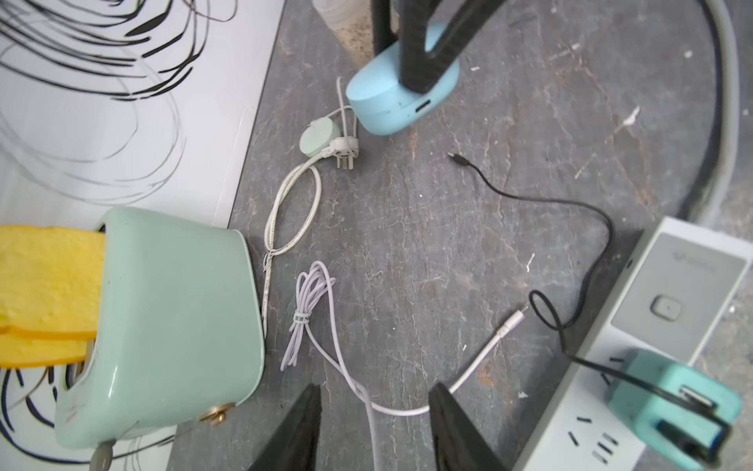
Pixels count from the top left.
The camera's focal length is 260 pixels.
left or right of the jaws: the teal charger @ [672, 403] I'd say right.
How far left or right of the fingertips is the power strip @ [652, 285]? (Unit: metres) Close to 0.177 metres to the right.
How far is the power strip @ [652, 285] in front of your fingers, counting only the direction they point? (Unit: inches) Approx. 2.9 inches.
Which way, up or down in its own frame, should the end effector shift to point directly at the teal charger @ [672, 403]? Move down.
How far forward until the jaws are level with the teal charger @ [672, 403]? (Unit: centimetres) Looks like 1.4 centimetres.
